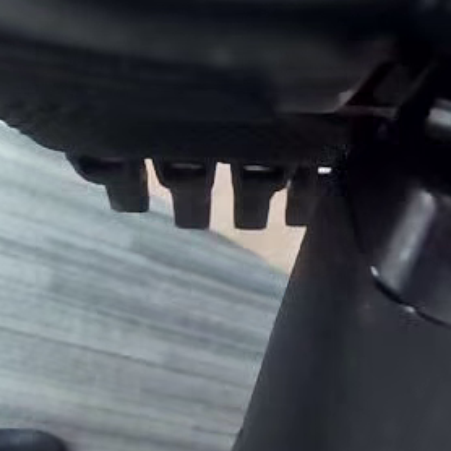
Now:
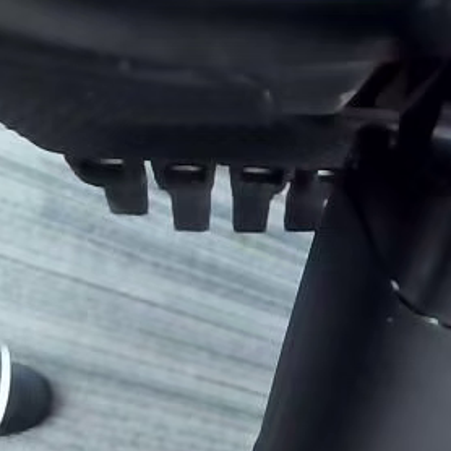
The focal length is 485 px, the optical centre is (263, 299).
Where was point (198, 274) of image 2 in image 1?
[193, 334]
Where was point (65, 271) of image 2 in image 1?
[75, 341]
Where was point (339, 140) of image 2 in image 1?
on the gripper
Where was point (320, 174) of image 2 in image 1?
on the gripper
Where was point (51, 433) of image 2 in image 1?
out of view
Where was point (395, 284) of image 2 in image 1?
on the gripper
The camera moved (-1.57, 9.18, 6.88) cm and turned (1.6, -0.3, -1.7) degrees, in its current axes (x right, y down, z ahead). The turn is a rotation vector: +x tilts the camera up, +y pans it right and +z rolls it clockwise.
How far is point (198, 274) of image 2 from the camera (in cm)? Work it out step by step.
Match in image 1: (193, 334)
Lens distortion: small
With the camera's turn undone = (193, 334) rotated by (-1.6, 0.3, 1.7) degrees = (194, 346)
Shift in y = 346 − 274 = 72 px
Pixels from centre = 346 − 299 = 47 px
Depth = (focal length × move down − pixels from centre × move ahead) ÷ shift = (485 × 9.18 − 47 × 6.88) ÷ 72 = (4452.3 − 323.36) ÷ 72 = 4128.94 ÷ 72 = 57.3 cm
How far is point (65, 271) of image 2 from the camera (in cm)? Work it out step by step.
Match in image 1: (75, 341)
Lens distortion: small
With the camera's turn undone = (75, 341) rotated by (-1.6, 0.3, 1.7) degrees = (76, 349)
Shift in y = 349 − 271 = 78 px
Pixels from centre = 349 − 299 = 50 px
Depth = (focal length × move down − pixels from centre × move ahead) ÷ shift = (485 × 9.18 − 50 × 6.88) ÷ 78 = (4452.3 − 344) ÷ 78 = 4108.3 ÷ 78 = 52.7 cm
